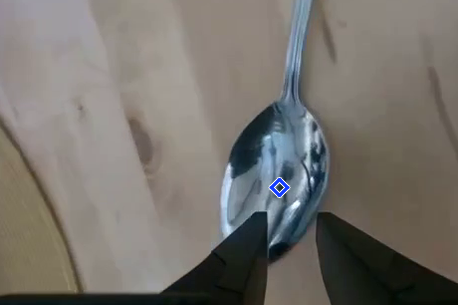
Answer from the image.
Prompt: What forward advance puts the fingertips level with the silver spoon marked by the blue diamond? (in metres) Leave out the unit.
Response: 0.012

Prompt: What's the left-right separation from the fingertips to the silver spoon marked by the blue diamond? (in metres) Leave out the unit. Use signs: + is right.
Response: -0.004

